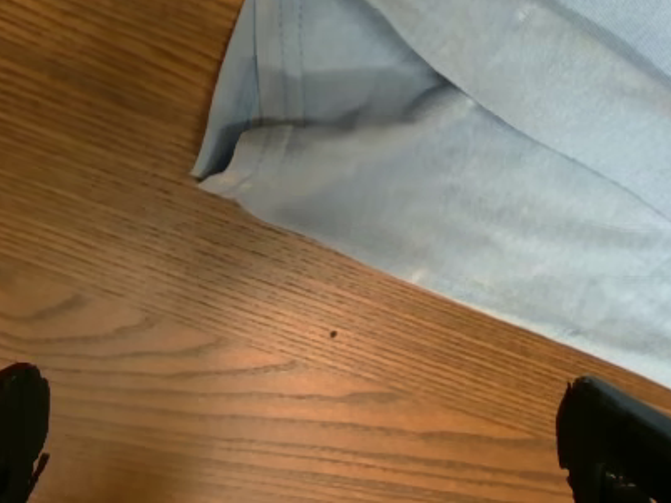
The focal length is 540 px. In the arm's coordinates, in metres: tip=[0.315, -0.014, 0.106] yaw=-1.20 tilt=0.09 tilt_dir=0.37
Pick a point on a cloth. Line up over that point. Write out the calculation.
Cloth: at (523, 111)
Spot straight below the gripper: (305, 189)
Offset right in the picture ≈ 0.074 m
Offset up in the picture ≈ 0.030 m
Picture right, in the arm's axes = (cos(yaw), sin(yaw)) = (cos(-1.20), sin(-1.20)) = (0.362, -0.932)
Picture up, in the arm's axes = (-sin(yaw), cos(yaw)) = (0.932, 0.362)
Move = offset right * picture right + offset up * picture up = 0.074 * (0.362, -0.932) + 0.030 * (0.932, 0.362) = (0.055, -0.058) m
Goal = tip + move = (0.315, -0.014) + (0.055, -0.058) = (0.370, -0.072) m
Distance to move = sqrt(0.055^2 + (-0.058)^2) = 0.080 m
Lined up before the move (within 0.02 m)? 0.080 >= 0.02, so no
